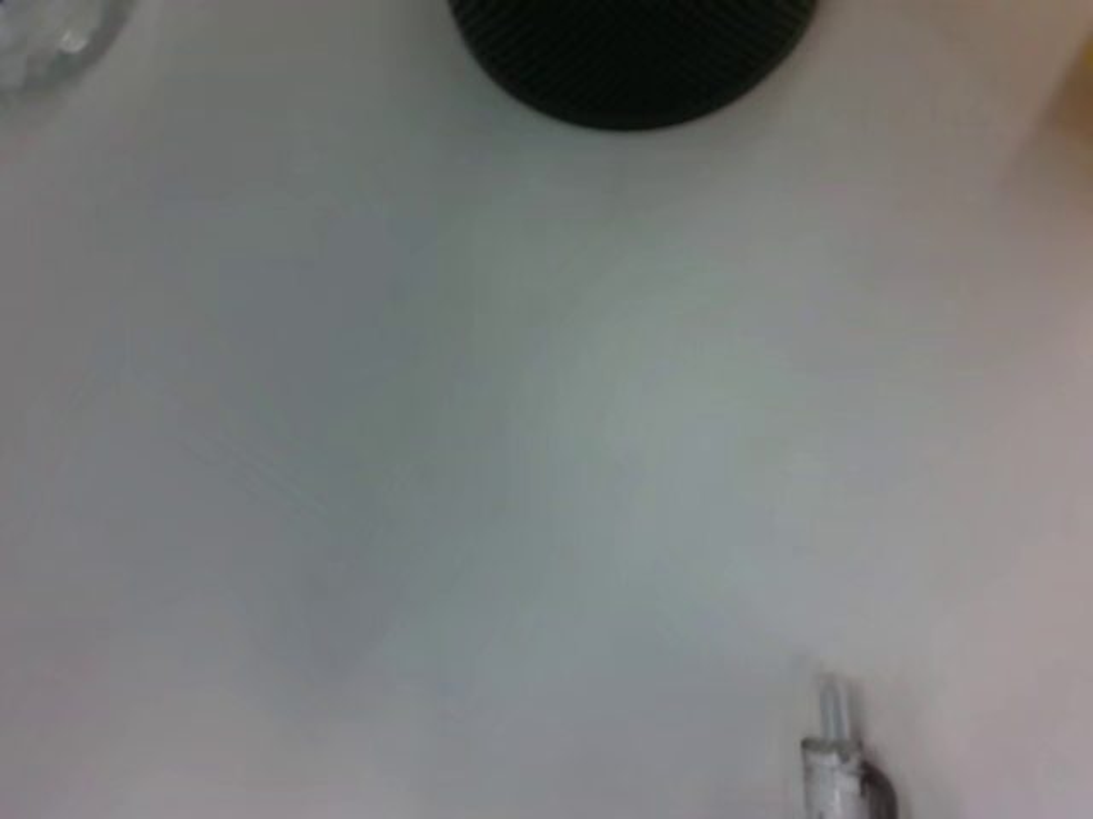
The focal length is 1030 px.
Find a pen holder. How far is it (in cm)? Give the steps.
Position in the image: (634, 62)
Opposite edges: (480, 65), (777, 65)
Span in the image = 777 - 480 = 297 px
True span: about 6.1 cm
Distance from the camera = focal length * true span / span in the image = 1030 * 6.1 / 297 = 21.2 cm
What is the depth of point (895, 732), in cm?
18.9
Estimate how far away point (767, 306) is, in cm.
20.6
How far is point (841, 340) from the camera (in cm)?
20.3
